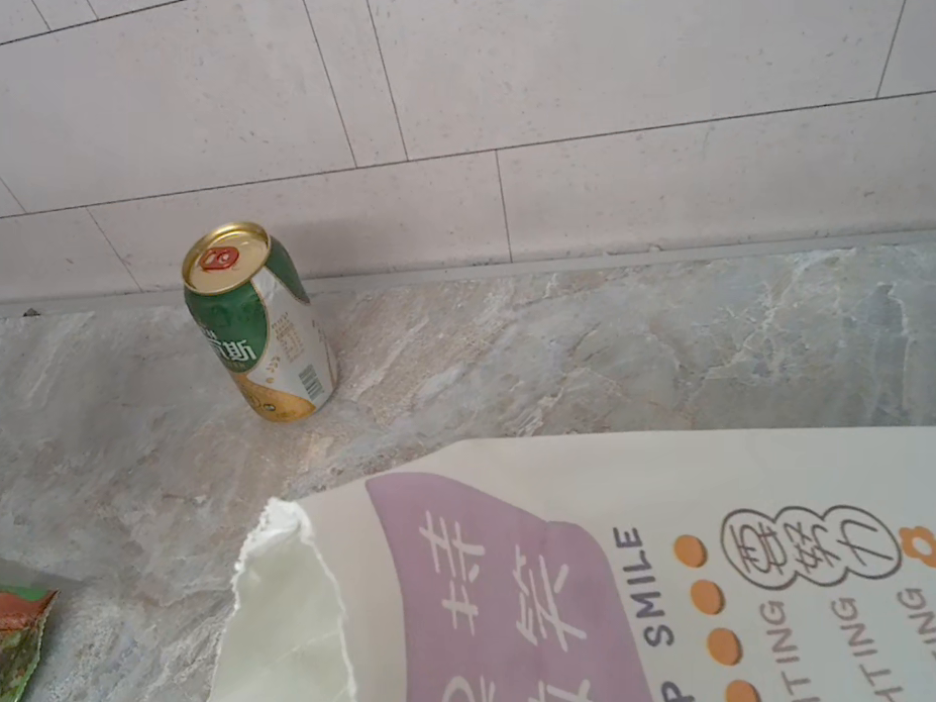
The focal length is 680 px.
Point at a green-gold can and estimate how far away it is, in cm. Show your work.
Position in the image: (247, 301)
Edges: (214, 230), (301, 417)
Size in the image = sqrt((301 - 214)**2 + (417 - 230)**2) = 206 px
Physical size ~ 12.0 cm
Depth = focal length * physical size / size in the image = 680 * 12.0 / 206 = 39.6 cm
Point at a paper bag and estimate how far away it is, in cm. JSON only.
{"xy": [793, 693], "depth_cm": 15.8}
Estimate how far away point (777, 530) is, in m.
0.195
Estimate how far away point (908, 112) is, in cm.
38.1
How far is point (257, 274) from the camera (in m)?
0.372
